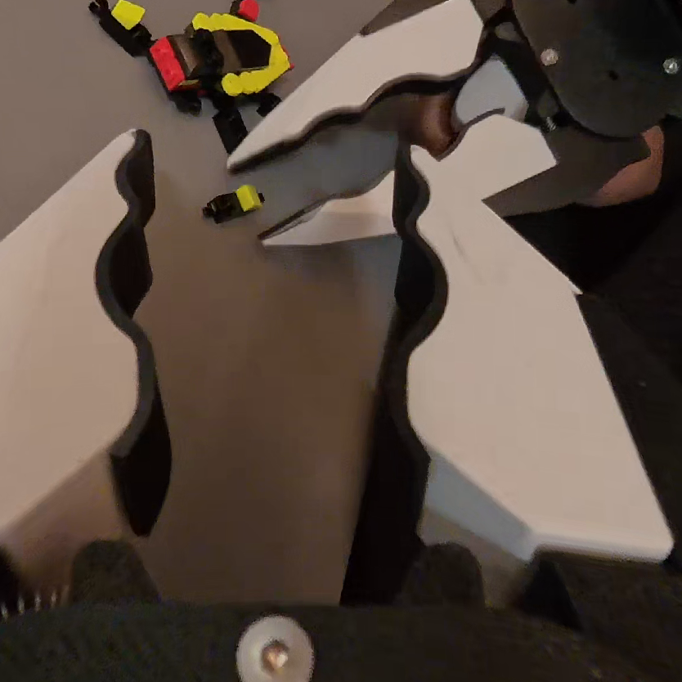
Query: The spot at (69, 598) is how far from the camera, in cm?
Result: Somewhere near 7.0 centimeters.
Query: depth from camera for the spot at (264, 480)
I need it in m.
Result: Around 0.208 meters.
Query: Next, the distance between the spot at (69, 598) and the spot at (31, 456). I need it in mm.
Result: Straight line: 14 millimeters.
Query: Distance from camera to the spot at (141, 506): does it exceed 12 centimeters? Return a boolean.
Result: false
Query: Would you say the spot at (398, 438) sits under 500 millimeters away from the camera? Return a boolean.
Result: true
